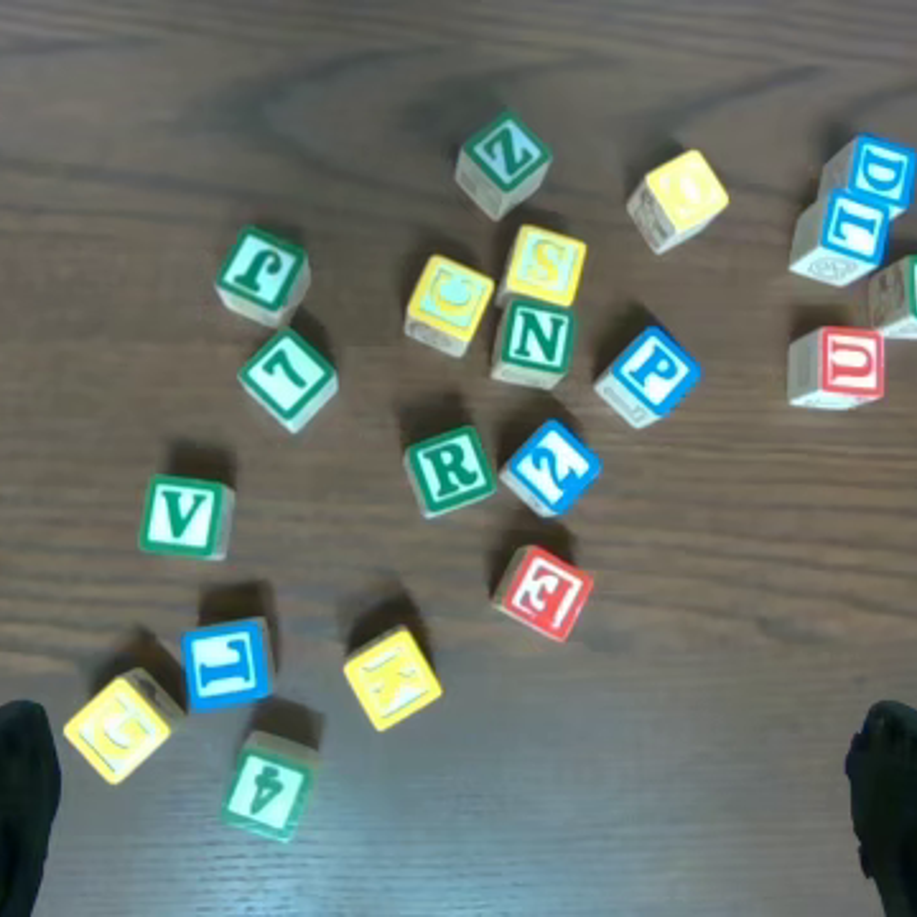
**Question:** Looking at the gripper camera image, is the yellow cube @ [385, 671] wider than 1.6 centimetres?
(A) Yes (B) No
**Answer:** A

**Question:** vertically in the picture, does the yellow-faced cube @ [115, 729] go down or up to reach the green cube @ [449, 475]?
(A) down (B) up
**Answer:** B

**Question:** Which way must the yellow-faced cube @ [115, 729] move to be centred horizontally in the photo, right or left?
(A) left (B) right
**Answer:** B

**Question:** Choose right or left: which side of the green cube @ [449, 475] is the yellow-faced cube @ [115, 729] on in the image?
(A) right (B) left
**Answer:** B

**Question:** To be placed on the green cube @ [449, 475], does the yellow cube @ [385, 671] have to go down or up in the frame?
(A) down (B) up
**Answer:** B

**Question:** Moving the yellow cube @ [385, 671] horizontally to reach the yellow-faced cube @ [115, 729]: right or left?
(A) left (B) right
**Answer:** A

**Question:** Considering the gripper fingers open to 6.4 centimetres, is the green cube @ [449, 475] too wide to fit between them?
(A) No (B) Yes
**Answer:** A

